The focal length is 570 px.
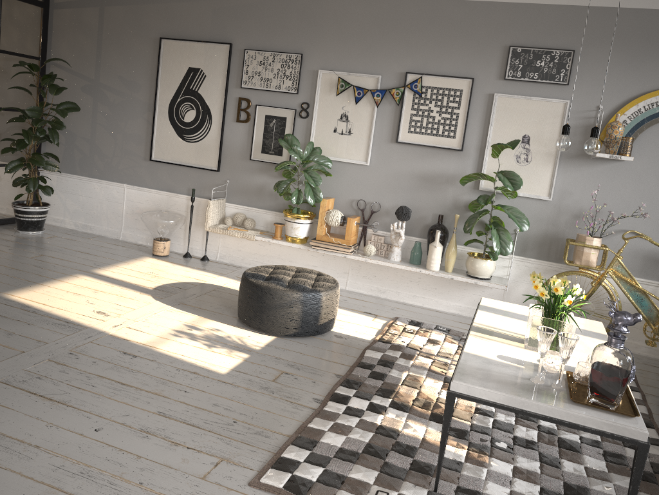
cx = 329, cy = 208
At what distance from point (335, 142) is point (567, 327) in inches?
116

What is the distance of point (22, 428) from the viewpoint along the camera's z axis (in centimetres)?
245

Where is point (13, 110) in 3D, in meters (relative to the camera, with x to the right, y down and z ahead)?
(-3.30, -1.02, 5.94)

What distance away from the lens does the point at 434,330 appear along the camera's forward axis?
4350mm

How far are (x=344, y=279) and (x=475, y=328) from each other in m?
2.39

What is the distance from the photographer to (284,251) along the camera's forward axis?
546 cm

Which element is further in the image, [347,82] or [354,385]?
[347,82]

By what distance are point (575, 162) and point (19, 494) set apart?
165 inches

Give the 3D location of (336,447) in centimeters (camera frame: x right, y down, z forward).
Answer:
(3, 108, 258)

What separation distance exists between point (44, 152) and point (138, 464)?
16.4 feet

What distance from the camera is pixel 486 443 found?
9.13 ft

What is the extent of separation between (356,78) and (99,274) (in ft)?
9.08

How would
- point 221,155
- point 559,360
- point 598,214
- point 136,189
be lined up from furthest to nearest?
point 136,189 → point 221,155 → point 598,214 → point 559,360

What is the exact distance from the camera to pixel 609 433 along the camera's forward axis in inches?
82.2

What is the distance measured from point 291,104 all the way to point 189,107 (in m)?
1.09

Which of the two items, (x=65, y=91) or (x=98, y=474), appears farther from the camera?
(x=65, y=91)

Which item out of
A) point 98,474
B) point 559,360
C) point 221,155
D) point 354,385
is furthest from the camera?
point 221,155

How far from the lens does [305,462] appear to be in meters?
2.43

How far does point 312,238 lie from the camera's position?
5.35 meters

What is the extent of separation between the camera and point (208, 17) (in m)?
5.52

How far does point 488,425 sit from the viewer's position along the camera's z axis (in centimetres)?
297

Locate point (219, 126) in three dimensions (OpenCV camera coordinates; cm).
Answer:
(-108, -80, 556)
